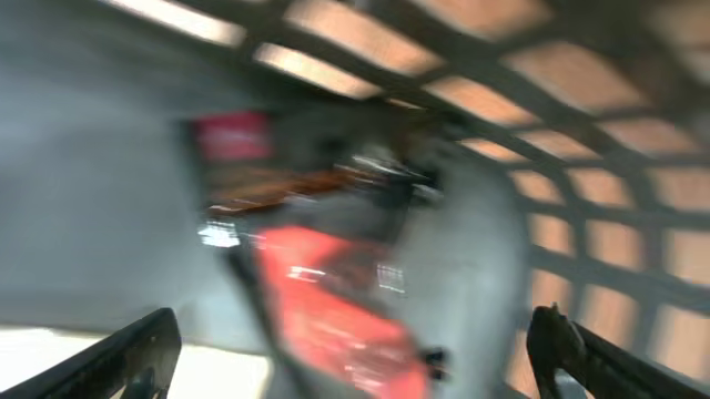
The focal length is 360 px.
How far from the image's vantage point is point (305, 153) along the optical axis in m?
0.118

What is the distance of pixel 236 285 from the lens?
11.6cm

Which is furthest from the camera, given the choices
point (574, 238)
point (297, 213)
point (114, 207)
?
point (574, 238)

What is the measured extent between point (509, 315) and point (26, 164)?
0.179 m

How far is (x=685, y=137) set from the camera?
0.082 metres

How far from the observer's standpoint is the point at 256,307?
0.120 metres

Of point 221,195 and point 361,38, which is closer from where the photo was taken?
point 361,38

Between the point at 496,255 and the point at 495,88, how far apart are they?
0.101 metres

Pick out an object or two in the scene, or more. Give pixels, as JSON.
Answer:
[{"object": "blurred red packet", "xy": [321, 299]}]

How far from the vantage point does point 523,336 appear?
0.513ft

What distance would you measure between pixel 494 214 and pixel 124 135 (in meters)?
0.140

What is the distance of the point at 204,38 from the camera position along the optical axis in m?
0.085

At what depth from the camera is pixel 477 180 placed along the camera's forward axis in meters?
0.151

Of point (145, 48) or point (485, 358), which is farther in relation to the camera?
point (485, 358)

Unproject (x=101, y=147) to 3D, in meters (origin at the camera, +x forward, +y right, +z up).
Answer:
(0.094, -0.067, 0.014)

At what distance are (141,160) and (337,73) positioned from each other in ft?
0.193

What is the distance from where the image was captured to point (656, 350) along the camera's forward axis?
0.392ft

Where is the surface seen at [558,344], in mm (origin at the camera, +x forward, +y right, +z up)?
(82, 47, -33)
